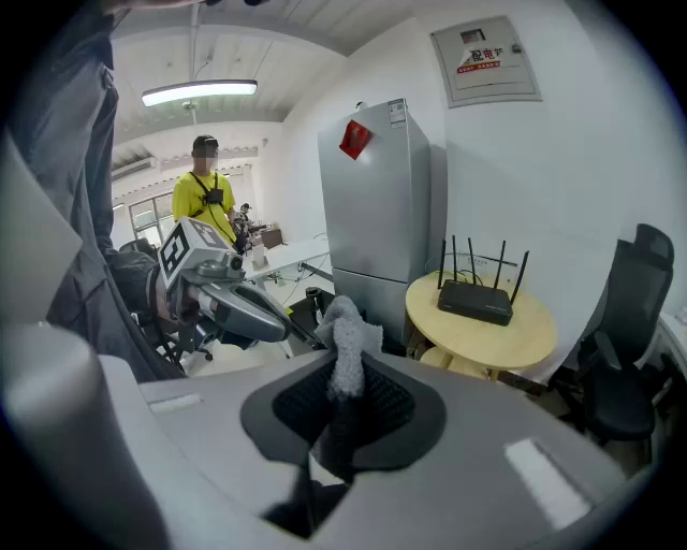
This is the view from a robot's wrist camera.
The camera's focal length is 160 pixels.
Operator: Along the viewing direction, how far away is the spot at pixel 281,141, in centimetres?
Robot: Roughly 246.2 cm from the viewpoint.
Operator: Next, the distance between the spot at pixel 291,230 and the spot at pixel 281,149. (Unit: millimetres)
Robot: Just about 1600 mm.
